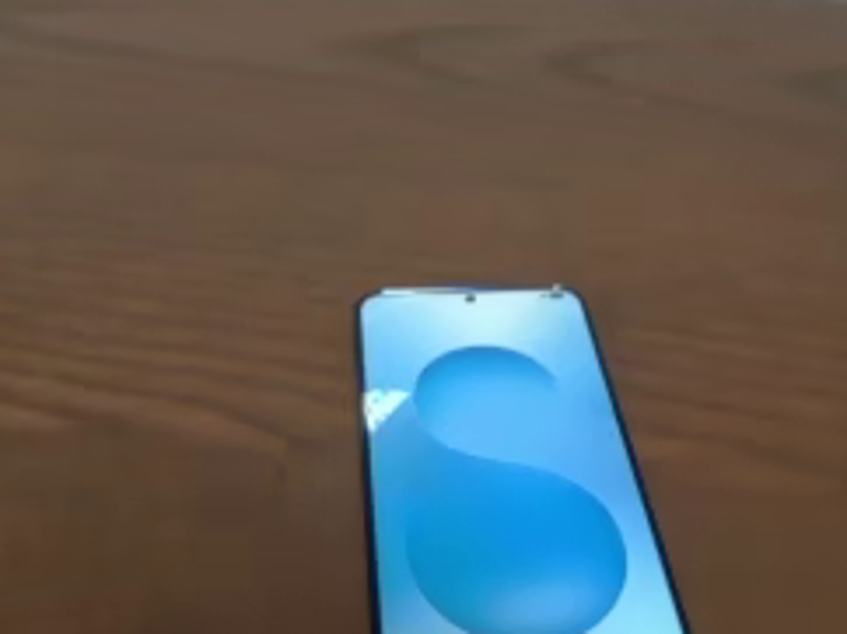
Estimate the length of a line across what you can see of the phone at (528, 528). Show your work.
Physical size: about 7.4 cm
Opposite edges: (367, 536), (654, 522)
Apparent size = sqrt((654 - 367)^2 + (536 - 522)^2) = 287 px
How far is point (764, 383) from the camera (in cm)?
35.5
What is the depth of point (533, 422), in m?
0.323
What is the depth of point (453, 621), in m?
0.268
